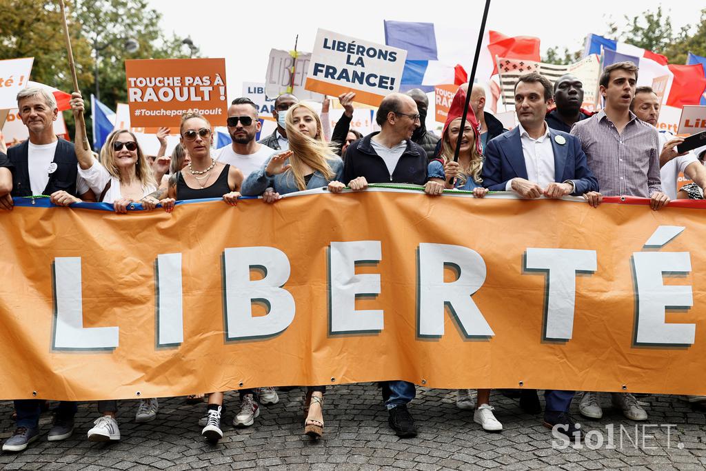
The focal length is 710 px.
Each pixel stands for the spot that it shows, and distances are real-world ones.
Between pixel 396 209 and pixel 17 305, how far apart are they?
8.76 ft

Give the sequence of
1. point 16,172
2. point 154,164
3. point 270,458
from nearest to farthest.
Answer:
point 270,458
point 16,172
point 154,164

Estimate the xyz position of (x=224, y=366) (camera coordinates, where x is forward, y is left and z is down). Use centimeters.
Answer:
(484, 87, 89)

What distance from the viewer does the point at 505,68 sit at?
12.1m

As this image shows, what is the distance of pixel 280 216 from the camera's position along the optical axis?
4996mm

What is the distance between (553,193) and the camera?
4855 millimetres

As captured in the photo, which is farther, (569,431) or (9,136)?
(9,136)

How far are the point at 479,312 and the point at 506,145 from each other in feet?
4.01

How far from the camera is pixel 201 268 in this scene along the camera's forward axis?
4.95 meters

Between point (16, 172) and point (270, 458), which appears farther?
point (16, 172)

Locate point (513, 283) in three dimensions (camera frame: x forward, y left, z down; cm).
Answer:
(485, -109, 32)

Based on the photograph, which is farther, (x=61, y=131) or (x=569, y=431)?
(x=61, y=131)

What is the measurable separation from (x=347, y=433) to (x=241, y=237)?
1.52m

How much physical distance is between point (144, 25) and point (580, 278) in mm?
42002

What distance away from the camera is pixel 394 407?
15.9 ft

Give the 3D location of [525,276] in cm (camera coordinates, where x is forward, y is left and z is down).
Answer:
(485, -117, 28)

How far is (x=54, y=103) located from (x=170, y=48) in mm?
43807

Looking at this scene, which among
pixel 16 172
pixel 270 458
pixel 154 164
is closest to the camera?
pixel 270 458

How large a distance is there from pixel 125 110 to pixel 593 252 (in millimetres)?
9184

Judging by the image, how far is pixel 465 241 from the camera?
16.1 feet

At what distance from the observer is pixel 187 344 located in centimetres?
484

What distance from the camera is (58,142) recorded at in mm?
5238

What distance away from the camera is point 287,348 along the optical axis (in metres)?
4.88
